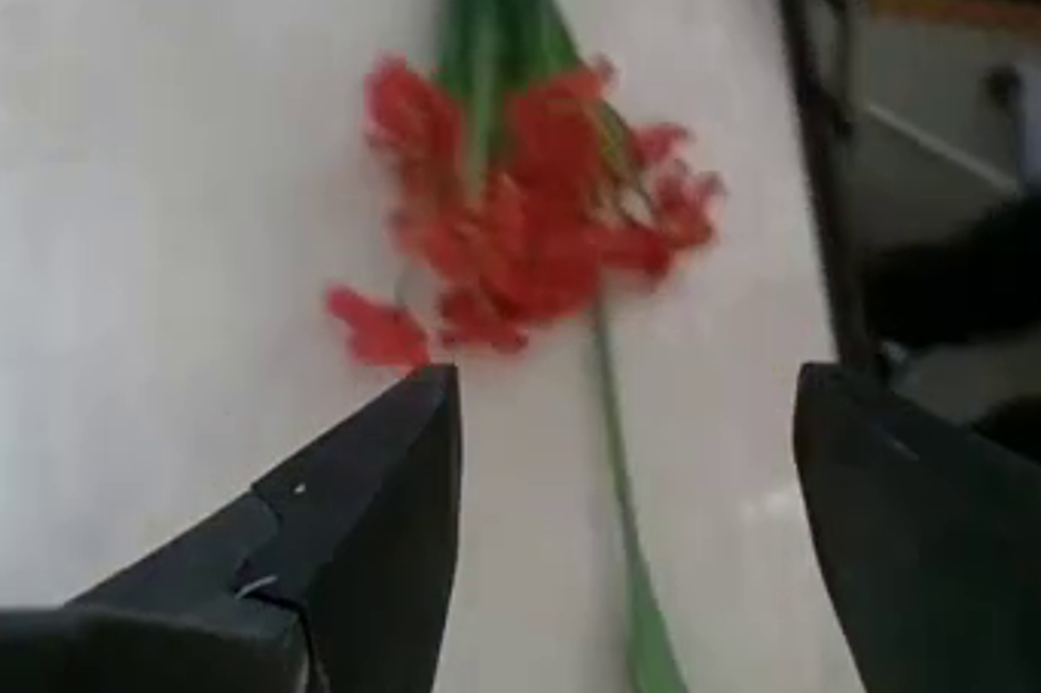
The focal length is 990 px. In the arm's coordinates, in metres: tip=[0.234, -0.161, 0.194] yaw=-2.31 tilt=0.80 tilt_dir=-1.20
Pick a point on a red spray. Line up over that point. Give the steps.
Red spray: pixel (529, 209)
Where the gripper would land: (288, 526)
Offset right in the picture ≈ 0.057 m
Offset up in the picture ≈ 0.091 m
Picture right, in the arm's axes = (cos(yaw), sin(yaw)) = (cos(-2.31), sin(-2.31)) = (-0.674, -0.739)
Picture up, in the arm's axes = (-sin(yaw), cos(yaw)) = (0.739, -0.674)
Move = offset right × picture right + offset up × picture up = 0.057 × (-0.674, -0.739) + 0.091 × (0.739, -0.674) = (0.029, -0.103) m
New position = tip + move = (0.234, -0.161) + (0.029, -0.103) = (0.263, -0.264) m
Length of the move = √(0.029² + (-0.103)²) = 0.107 m
Lined up before moving (within 0.02 m)? 0.107 ≥ 0.02, so no
